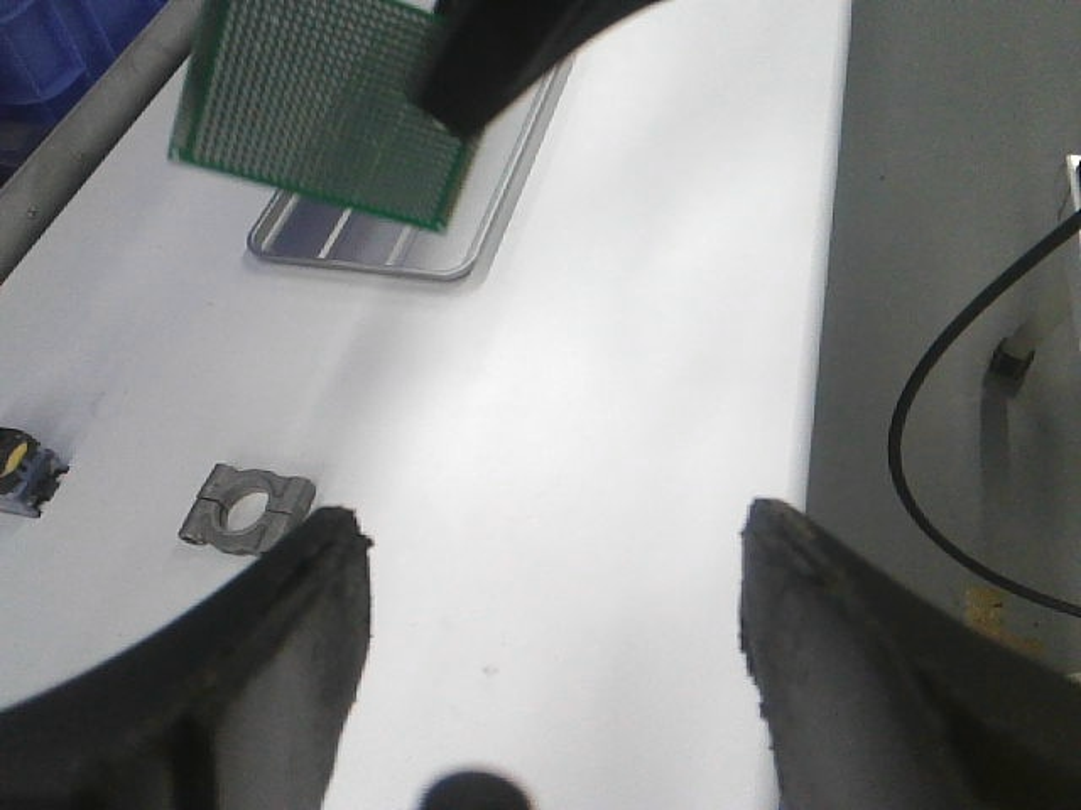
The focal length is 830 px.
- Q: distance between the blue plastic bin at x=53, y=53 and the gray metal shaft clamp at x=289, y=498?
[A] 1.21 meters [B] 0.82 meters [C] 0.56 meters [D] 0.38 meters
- D
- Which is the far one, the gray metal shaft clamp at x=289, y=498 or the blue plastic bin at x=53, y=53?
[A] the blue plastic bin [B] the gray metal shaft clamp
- A
